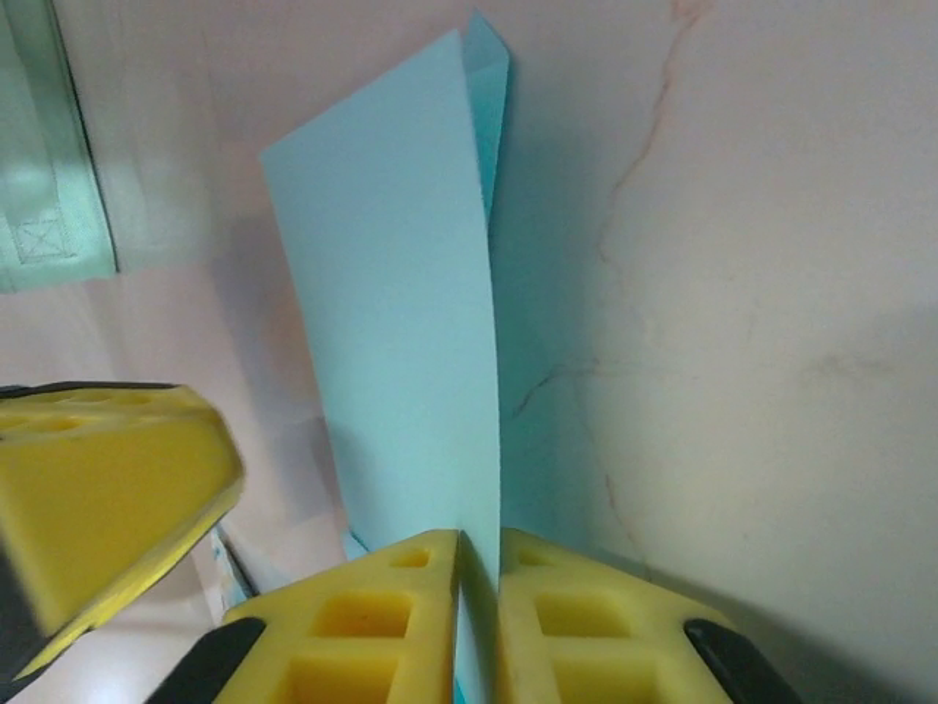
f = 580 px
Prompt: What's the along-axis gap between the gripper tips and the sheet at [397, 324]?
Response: About 41mm

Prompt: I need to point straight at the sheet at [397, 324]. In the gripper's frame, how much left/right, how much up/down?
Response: 16mm to the left, then 23mm up

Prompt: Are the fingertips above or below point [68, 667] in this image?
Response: Above

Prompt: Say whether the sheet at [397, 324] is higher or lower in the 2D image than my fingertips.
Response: Higher

